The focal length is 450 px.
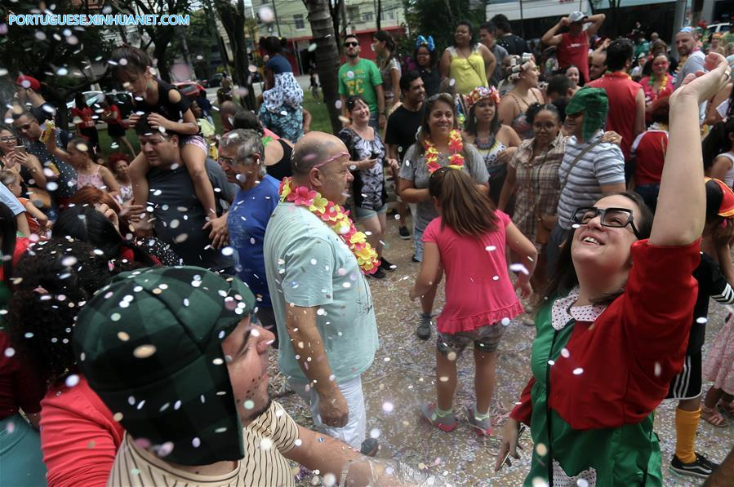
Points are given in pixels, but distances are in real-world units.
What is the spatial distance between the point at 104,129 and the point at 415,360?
19.7 metres

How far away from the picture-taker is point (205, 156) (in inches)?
134

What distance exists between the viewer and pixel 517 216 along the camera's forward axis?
3.80 meters

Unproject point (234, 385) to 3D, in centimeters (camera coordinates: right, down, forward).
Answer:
(-29, 31, 99)

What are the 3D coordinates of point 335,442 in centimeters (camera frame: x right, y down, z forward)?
(-10, 67, 152)

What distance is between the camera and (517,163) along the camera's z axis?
3645 mm

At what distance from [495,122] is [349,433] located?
130 inches

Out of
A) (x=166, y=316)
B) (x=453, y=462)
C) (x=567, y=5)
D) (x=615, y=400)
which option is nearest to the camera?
(x=166, y=316)

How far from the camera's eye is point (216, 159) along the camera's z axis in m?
5.73

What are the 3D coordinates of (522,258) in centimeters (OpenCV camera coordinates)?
(98, 9, 285)

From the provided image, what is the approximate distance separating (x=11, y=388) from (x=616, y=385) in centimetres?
198

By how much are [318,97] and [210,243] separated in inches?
594

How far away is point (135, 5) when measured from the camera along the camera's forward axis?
39.3 feet

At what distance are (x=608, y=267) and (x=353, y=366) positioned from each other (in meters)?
1.20

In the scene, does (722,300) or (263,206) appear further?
(263,206)

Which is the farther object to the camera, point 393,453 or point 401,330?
point 401,330

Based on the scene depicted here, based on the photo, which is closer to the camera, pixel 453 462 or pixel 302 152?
pixel 302 152

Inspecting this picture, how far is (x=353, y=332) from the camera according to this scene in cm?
212

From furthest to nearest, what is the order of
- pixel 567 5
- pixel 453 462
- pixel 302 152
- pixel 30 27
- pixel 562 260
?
1. pixel 567 5
2. pixel 30 27
3. pixel 453 462
4. pixel 302 152
5. pixel 562 260

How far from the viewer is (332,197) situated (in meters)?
2.22

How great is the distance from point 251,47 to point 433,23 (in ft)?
29.9

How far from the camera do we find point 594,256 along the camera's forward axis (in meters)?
1.44

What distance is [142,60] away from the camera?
126 inches
